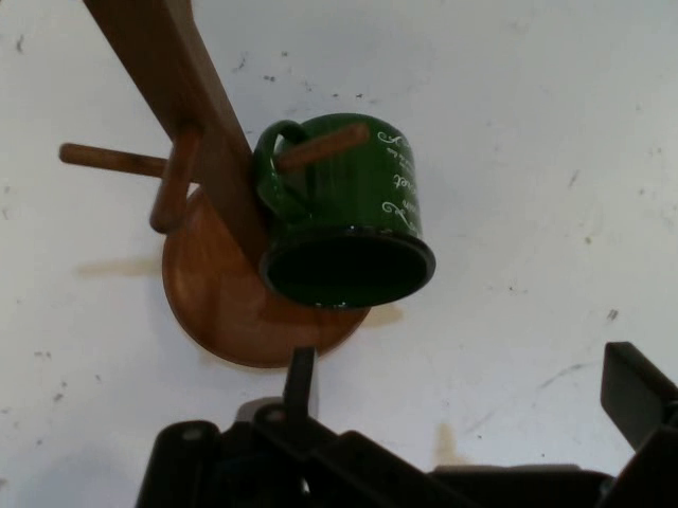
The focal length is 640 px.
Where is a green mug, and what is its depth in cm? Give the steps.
Location: (346, 249)
Endpoints: (339, 114), (349, 307)
Span in the image = √((349 - 339)² + (307 - 114)²) = 193 px
True span ≈ 10.9 cm
Distance from the camera = focal length × true span / span in the image = 640 × 10.9 / 193 = 36.1 cm
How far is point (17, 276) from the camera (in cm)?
46.2
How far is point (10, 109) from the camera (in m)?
0.52
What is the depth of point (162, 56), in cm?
21.1
